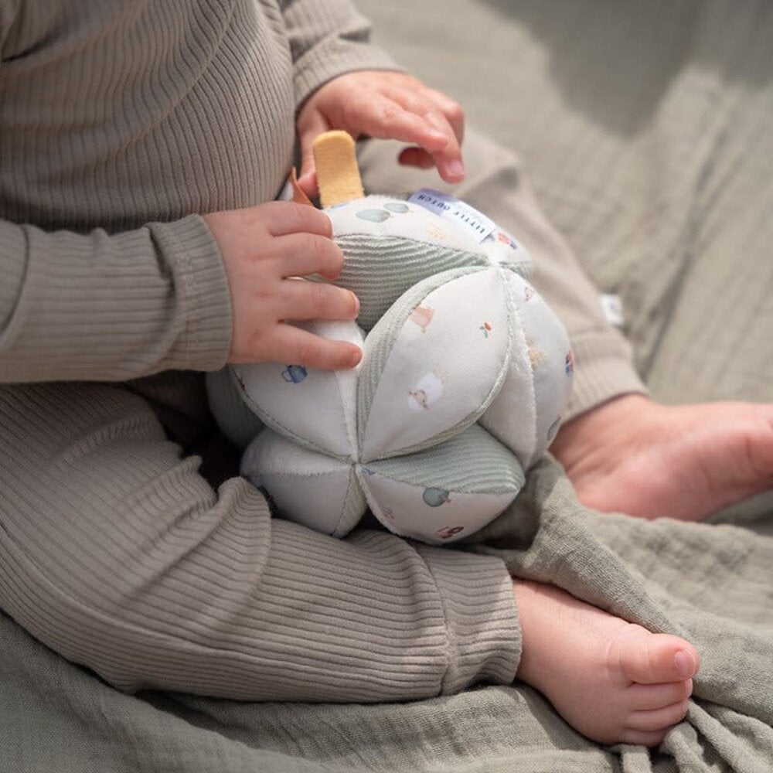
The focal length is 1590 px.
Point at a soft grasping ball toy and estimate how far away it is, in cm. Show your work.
Pixel: (411, 373)
Opposite edges: (343, 534), (473, 209)
Size in pixels = sqrt((473 - 343)^2 + (534 - 209)^2) = 350 px
Real size: about 11.5 cm
Depth = focal length * real size / size in pixels = 1590 * 11.5 / 350 = 52.2 cm
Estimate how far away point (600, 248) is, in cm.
69.6
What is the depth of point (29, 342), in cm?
47.5
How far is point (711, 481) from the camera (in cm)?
59.2
